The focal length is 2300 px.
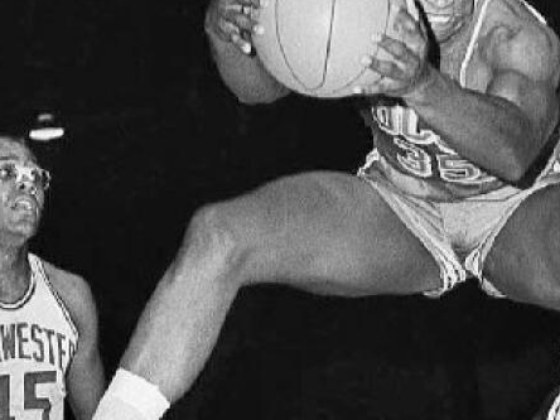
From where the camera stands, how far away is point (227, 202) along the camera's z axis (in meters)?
4.39

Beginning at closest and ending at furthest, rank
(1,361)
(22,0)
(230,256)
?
(230,256) → (1,361) → (22,0)

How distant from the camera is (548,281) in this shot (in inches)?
174

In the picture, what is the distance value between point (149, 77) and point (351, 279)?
28.4 feet

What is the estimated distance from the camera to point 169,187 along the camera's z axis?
13614 millimetres

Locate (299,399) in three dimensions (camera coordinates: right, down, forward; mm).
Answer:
(113, 1092, 13299)

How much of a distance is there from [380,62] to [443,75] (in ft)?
0.52

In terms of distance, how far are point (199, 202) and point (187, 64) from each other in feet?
3.29

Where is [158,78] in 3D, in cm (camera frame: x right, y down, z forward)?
(-69, -74, 1303)

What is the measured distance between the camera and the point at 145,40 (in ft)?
41.2

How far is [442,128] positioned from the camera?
4.06m

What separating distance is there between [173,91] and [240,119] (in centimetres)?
41

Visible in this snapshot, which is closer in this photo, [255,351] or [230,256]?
[230,256]

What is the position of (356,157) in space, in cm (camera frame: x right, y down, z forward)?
(41, -29, 1244)

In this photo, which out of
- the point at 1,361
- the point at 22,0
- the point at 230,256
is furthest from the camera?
the point at 22,0

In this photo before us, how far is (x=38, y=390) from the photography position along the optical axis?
570 centimetres

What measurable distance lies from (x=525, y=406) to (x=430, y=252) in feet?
27.5

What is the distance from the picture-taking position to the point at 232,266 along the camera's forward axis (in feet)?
14.0

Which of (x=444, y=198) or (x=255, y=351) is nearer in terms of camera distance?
(x=444, y=198)

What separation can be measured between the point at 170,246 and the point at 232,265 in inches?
363

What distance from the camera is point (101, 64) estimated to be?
12.7 meters

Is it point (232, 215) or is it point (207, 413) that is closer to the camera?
point (232, 215)

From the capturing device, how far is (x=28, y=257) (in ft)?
19.5
